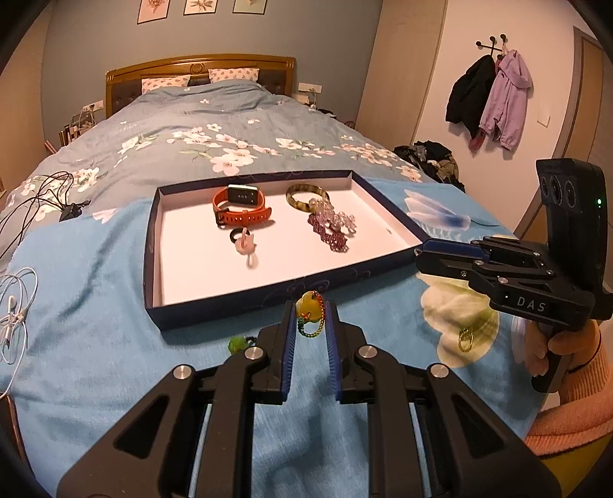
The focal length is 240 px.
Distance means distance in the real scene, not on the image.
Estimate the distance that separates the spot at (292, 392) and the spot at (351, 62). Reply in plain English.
The actual distance between the spot at (292, 392) and the spot at (351, 62) is close to 275cm.
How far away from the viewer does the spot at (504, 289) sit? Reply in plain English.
The camera is separated from the spot at (504, 289) by 10cm.
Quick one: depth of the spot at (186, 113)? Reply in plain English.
In camera coordinates, the spot at (186, 113) has a depth of 92cm.
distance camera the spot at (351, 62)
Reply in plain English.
The estimated depth of the spot at (351, 62) from the camera is 191cm.
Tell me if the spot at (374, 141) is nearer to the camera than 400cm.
yep
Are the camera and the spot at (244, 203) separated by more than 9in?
yep
